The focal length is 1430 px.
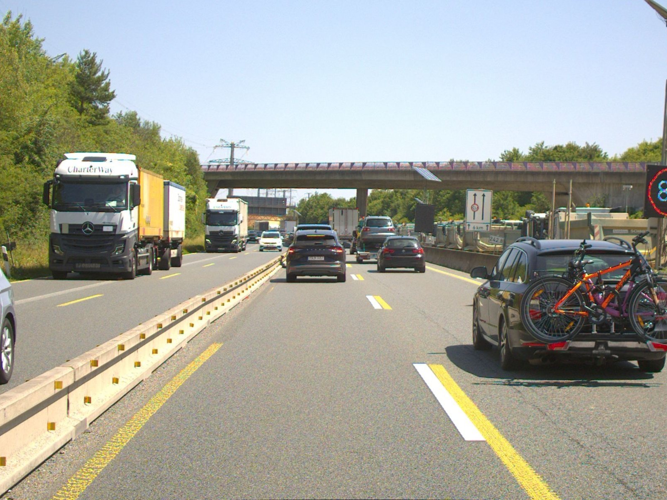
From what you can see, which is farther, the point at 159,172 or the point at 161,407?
the point at 159,172

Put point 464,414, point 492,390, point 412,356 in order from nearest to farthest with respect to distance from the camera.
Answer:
point 464,414 < point 492,390 < point 412,356

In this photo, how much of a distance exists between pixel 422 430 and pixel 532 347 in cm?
348

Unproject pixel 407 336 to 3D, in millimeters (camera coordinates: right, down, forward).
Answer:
(1067, 1238, 20438)

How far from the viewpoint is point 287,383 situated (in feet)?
46.4

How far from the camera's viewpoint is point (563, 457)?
9602 millimetres

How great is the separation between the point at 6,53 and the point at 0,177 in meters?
21.1

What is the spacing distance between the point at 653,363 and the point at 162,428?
17.5ft

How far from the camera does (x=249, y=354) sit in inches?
685

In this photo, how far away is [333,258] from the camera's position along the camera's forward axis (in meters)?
42.5

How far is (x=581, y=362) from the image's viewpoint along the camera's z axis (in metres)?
13.8

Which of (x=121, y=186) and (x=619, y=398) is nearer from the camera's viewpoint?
(x=619, y=398)

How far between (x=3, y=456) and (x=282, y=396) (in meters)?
5.21

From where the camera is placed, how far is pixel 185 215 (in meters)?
56.0

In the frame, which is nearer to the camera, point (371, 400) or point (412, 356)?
point (371, 400)

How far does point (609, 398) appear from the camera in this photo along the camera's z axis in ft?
43.0

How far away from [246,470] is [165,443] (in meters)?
1.41

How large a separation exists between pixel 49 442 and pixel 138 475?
2.70 ft

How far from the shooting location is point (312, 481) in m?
8.64

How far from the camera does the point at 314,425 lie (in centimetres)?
1113

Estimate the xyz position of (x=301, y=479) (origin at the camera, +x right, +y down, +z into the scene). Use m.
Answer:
(-0.19, 1.38, 8.66)

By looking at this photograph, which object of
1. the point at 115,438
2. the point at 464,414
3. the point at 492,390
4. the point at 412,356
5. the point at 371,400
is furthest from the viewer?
the point at 412,356

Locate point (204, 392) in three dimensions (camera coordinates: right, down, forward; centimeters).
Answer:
(-120, 131, 1328)
